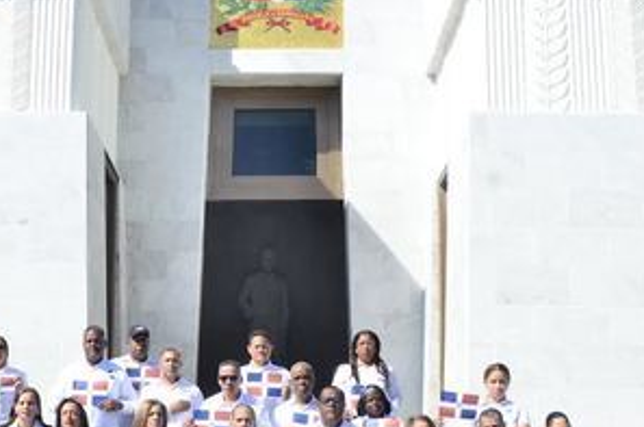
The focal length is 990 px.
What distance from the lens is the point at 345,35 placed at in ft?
49.3

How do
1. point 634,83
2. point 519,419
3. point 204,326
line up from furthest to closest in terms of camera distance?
point 204,326
point 634,83
point 519,419

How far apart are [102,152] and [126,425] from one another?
5261 mm

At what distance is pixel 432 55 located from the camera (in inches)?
568

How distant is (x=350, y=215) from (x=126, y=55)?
159 inches

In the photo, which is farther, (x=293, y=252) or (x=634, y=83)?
(x=293, y=252)

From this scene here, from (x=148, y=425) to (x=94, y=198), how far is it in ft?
18.2

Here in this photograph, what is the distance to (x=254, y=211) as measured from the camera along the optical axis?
1503 cm

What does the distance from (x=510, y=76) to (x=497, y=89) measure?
0.72 feet

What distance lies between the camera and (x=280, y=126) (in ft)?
50.8

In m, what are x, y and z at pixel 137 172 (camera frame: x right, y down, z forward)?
(-2.71, -0.61, 14.52)

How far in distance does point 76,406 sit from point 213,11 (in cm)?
957

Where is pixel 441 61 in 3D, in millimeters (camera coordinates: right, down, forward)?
(1656, -2116, 14433)

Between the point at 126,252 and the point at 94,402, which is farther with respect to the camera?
the point at 126,252

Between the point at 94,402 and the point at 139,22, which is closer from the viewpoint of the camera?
the point at 94,402

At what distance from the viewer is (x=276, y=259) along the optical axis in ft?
48.0

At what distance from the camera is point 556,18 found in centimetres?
1216

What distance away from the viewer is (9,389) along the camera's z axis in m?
8.10

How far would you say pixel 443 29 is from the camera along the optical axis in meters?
13.6

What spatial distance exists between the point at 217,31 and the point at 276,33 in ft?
2.86

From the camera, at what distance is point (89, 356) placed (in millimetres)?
8180

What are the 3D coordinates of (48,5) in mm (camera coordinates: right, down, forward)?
(-3283, -2496, 11929)

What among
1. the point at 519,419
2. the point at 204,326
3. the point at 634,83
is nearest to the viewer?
the point at 519,419
